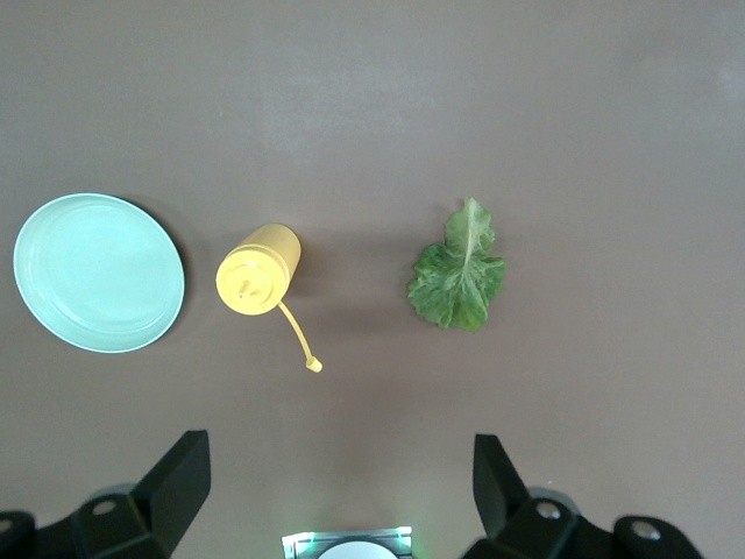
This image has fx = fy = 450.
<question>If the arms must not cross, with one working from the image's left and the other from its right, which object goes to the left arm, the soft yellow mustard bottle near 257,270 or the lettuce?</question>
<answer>the soft yellow mustard bottle</answer>
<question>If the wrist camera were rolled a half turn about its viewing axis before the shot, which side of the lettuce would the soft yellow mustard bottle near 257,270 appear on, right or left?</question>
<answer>right</answer>
